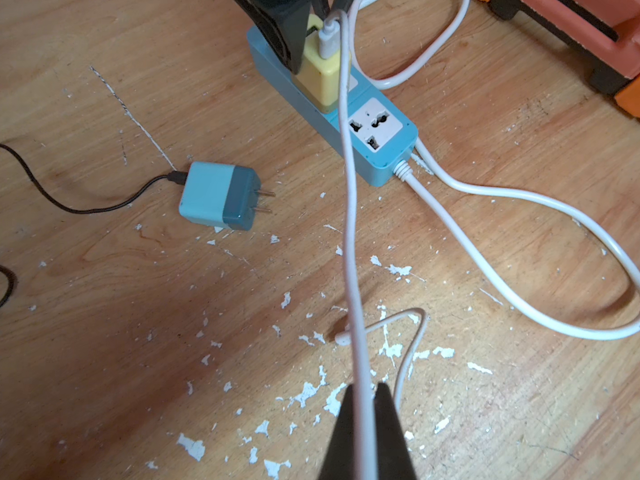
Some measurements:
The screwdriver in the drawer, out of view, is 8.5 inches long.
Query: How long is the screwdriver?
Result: The screwdriver is 8.5 inches long.
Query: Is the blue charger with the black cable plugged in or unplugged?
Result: Unplugged
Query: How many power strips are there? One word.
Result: One
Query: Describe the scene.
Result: A blue power strip with a white cord lies on a worn wooden surface with chipped, pale patches. A yellow adapter is plugged into the strip, and a blue charger with a black cable lies nearby. Part of a reddish-orange object shows in the top right corner.
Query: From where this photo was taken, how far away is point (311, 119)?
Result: 25.3 centimeters.
